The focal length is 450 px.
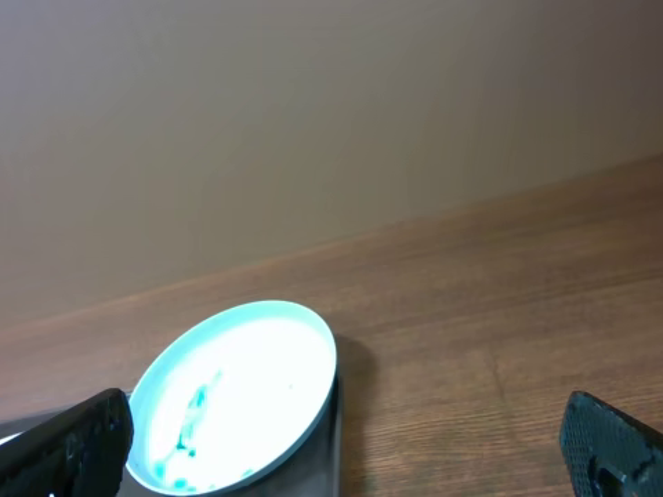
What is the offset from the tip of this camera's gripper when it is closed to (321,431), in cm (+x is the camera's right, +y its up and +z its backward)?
(-1.0, -9.9, -23.2)

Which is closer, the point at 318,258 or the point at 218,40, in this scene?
the point at 218,40

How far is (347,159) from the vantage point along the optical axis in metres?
0.582

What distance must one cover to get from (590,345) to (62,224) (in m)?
0.659

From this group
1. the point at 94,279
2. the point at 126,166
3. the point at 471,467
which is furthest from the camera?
the point at 94,279

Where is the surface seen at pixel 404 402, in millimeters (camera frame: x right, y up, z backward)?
(55, -115, -334)

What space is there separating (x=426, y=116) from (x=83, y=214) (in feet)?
1.585

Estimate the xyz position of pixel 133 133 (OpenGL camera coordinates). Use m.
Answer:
(-0.252, 0.147, -0.578)

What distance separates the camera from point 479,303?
0.410 metres

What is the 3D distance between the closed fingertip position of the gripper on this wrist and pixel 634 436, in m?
0.052

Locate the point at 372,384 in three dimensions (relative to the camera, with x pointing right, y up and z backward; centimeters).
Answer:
(3.3, -11.0, -36.2)

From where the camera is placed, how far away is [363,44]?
520 mm

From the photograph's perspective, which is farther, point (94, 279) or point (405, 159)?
point (94, 279)

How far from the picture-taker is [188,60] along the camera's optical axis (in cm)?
53.6

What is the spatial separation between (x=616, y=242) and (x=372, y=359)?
267mm

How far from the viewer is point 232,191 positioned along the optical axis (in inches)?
23.93

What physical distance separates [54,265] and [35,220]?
0.238 ft

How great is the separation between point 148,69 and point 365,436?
0.482 meters

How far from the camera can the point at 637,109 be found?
0.537 m

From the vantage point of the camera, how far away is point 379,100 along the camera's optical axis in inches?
21.55

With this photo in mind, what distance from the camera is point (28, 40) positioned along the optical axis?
535mm

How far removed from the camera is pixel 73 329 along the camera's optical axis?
0.644 metres

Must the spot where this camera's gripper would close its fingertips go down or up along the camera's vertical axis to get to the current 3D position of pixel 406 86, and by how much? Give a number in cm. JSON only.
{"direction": "up", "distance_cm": 23.1}

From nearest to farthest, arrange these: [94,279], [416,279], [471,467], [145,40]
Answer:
[471,467]
[416,279]
[145,40]
[94,279]

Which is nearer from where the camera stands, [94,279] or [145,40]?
[145,40]

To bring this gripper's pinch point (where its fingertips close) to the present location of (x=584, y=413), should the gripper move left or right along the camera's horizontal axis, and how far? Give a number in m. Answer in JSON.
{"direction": "right", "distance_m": 0.046}
